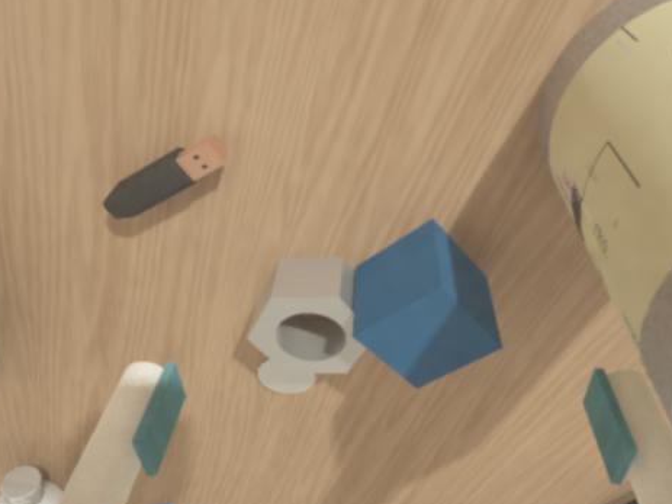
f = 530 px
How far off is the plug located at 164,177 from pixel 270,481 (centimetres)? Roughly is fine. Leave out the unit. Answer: 20
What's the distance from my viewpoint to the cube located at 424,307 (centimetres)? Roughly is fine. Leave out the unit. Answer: 15
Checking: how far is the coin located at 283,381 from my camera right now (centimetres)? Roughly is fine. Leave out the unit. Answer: 23
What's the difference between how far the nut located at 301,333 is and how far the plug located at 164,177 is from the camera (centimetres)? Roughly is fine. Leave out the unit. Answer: 4
